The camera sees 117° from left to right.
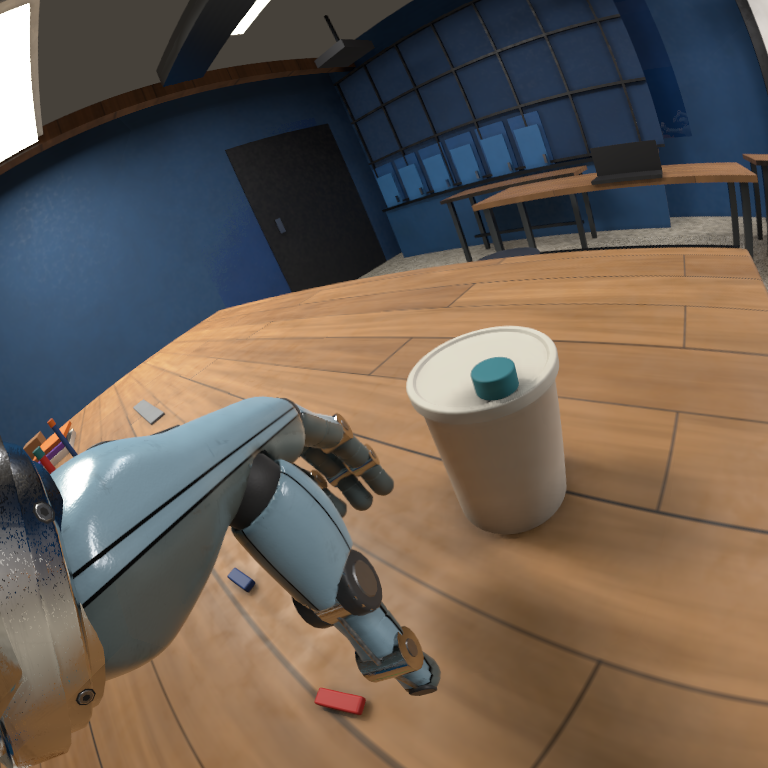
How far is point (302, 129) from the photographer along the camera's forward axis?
14.563 ft

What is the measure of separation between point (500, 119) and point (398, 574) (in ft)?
15.129

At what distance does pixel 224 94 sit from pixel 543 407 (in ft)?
18.141

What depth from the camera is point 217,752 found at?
0.532ft

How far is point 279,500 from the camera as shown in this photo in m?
0.098

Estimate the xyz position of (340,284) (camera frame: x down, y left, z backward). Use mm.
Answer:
(-366, 160, -1341)

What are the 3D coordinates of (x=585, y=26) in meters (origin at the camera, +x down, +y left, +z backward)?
(-3.489, -1.966, -2.065)

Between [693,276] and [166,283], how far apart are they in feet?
14.433

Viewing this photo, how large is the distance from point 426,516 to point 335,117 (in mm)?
6245

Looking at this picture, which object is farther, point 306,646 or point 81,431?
point 81,431

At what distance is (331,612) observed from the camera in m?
0.104

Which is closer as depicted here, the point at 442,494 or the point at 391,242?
the point at 442,494

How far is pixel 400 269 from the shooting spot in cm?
491.9

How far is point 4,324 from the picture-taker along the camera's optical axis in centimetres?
234.1

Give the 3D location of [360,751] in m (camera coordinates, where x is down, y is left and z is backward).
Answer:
(0.230, 0.015, -0.154)

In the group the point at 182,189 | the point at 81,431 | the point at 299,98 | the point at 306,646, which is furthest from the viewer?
the point at 299,98

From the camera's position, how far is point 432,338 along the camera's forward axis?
0.626m

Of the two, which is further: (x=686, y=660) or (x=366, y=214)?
(x=366, y=214)

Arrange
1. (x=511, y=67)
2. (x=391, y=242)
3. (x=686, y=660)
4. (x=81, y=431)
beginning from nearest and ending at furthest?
(x=686, y=660) → (x=81, y=431) → (x=511, y=67) → (x=391, y=242)

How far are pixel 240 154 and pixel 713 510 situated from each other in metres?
5.212

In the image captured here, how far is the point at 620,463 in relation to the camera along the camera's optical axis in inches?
10.65

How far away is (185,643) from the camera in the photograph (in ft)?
0.865

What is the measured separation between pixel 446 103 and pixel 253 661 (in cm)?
502.8
